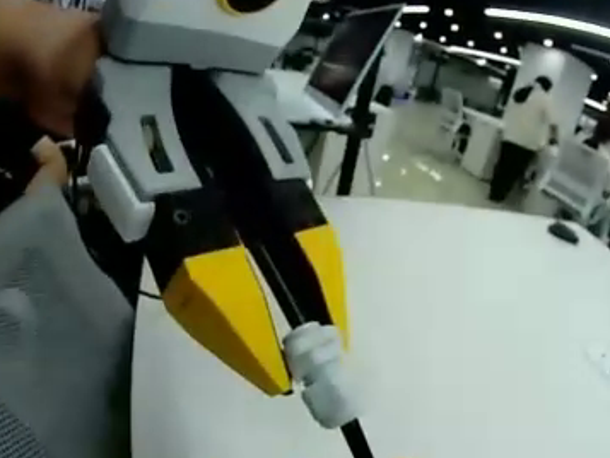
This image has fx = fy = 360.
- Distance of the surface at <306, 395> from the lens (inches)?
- That's 4 inches.
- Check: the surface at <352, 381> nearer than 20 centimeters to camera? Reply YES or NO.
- YES.
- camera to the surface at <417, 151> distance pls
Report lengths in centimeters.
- Maybe 442 centimeters.
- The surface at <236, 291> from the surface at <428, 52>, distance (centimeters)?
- Around 633 centimeters.
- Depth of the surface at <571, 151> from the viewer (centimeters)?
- Maybe 235 centimeters.
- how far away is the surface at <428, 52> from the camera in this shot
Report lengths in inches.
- That's 208 inches.
